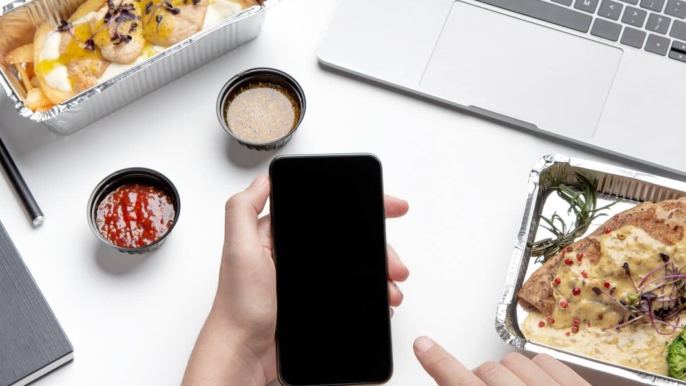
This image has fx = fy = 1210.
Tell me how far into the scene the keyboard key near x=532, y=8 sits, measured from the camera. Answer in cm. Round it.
93
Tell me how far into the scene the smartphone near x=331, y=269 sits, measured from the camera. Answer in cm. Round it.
83
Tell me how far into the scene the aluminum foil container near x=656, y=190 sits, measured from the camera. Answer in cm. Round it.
88
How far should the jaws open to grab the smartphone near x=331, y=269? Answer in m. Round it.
0.08
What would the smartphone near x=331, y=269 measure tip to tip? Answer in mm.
156
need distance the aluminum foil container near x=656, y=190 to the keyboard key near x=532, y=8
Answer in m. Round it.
0.18
